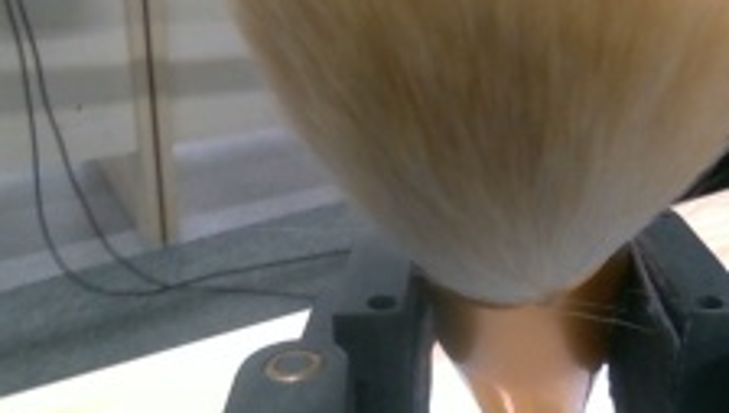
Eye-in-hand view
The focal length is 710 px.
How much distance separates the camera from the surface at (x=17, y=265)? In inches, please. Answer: Approx. 58.5 inches
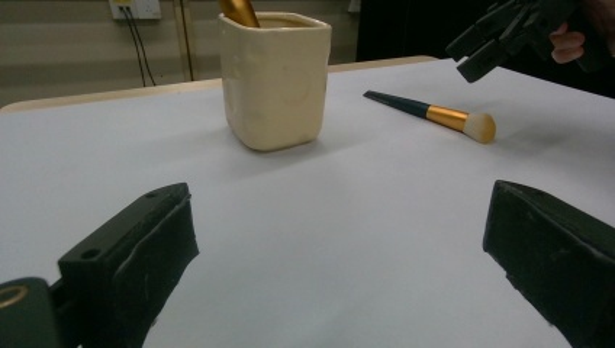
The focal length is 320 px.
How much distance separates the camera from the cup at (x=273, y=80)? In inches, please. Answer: Approx. 10.0 inches
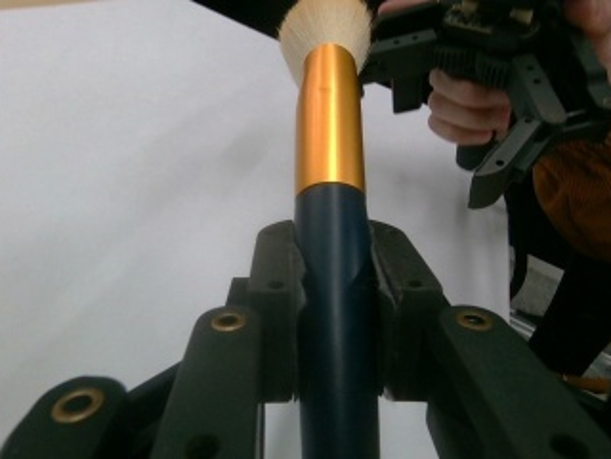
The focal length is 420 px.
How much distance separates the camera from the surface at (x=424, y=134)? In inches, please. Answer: Approx. 18.2 inches
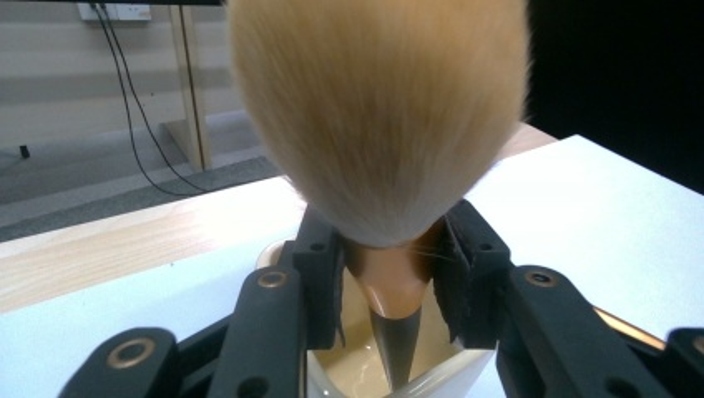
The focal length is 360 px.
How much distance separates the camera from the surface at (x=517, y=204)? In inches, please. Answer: Approx. 15.5 inches
